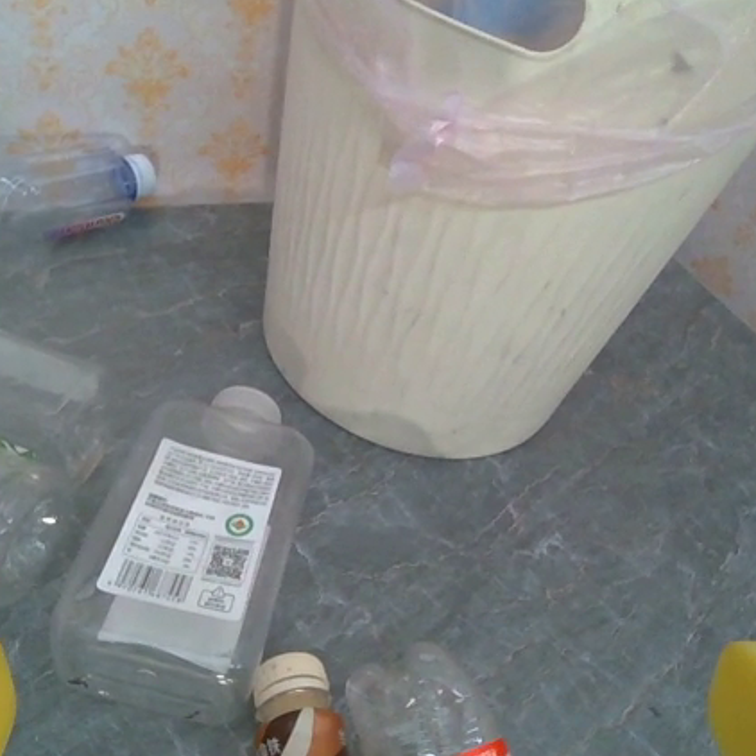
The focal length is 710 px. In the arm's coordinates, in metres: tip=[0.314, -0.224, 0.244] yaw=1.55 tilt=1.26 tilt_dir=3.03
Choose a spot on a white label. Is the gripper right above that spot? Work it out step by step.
White label: at (190, 541)
Spot straight below the gripper: below the image
Gap right in the image ≈ -0.029 m
Gap up in the image ≈ 0.137 m
Image right, in the arm's axes = (cos(yaw), sin(yaw)) = (cos(1.55), sin(1.55)) = (0.021, 1.000)
Image up, in the arm's axes = (-sin(yaw), cos(yaw)) = (-1.000, 0.021)
Move = gap right × image right + gap up × image up = -0.029 × (0.021, 1.000) + 0.137 × (-1.000, 0.021) = (-0.138, -0.026) m
New position = tip + move = (0.314, -0.224) + (-0.138, -0.026) = (0.176, -0.250) m
Length of the move = √((-0.138)² + (-0.026)²) = 0.140 m
Lined up (within 0.02 m)? 0.140 ≥ 0.02, so no
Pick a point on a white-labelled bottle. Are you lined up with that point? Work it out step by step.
White-labelled bottle: at (163, 613)
Spot straight below the gripper: below the image
Gap right in the image ≈ -0.034 m
Gap up in the image ≈ 0.101 m
Image right, in the arm's axes = (cos(yaw), sin(yaw)) = (cos(1.55), sin(1.55)) = (0.021, 1.000)
Image up, in the arm's axes = (-sin(yaw), cos(yaw)) = (-1.000, 0.021)
Move = gap right × image right + gap up × image up = -0.034 × (0.021, 1.000) + 0.101 × (-1.000, 0.021) = (-0.102, -0.032) m
New position = tip + move = (0.314, -0.224) + (-0.102, -0.032) = (0.212, -0.256) m
Length of the move = √((-0.102)² + (-0.032)²) = 0.107 m
Lined up (within 0.02 m)? 0.107 ≥ 0.02, so no
